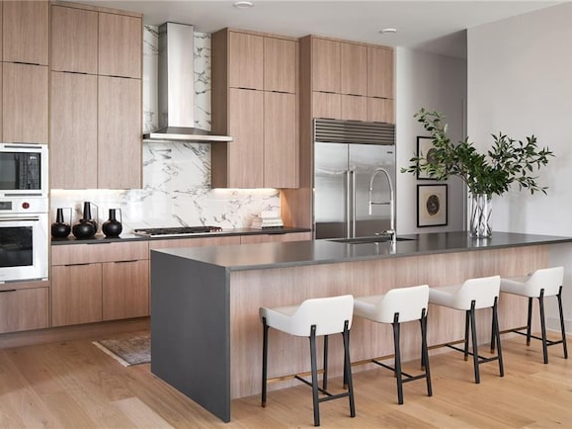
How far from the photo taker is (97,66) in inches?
226

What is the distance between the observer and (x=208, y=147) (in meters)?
6.80

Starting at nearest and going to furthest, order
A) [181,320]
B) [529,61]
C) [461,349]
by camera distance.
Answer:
[181,320]
[461,349]
[529,61]

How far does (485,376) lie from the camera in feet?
14.7

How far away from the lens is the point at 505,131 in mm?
6190

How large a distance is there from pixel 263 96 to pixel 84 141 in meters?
1.88

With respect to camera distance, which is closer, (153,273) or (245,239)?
(153,273)

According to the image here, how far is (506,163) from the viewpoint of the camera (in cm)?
569

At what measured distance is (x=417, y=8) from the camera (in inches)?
231

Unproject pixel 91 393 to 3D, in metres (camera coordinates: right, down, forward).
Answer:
(-1.19, 1.10, 4.08)

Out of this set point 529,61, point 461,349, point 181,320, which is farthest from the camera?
point 529,61

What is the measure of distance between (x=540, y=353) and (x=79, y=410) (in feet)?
11.1

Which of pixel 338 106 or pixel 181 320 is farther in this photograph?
pixel 338 106

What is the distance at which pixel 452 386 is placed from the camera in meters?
4.25

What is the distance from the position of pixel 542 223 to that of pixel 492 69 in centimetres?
154

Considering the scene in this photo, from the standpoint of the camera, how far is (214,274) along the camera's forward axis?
3639 millimetres

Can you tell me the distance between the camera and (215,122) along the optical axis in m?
6.70

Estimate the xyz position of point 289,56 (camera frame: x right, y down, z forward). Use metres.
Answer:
(0.04, -1.62, 6.87)

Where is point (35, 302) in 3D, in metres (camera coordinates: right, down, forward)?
(-2.01, 0.71, 5.33)

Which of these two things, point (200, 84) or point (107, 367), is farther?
point (200, 84)

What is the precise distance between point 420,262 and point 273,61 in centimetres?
290

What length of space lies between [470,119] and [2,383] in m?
4.71

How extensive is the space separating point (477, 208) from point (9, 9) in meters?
4.04
